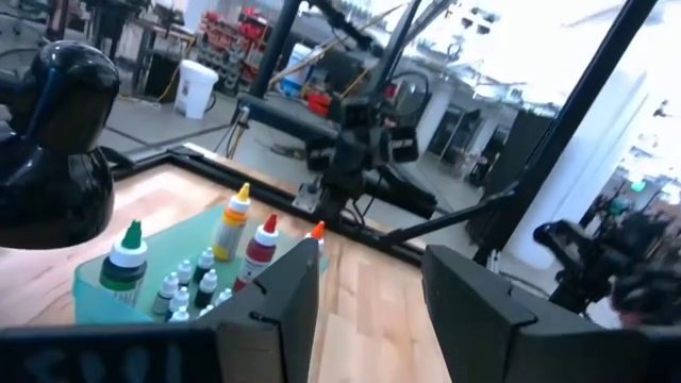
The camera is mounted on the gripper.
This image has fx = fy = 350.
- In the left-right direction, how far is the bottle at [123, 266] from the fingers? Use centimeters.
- Left: 20.3 centimeters.
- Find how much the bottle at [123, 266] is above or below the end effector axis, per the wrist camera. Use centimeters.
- Down: 10.6 centimeters.
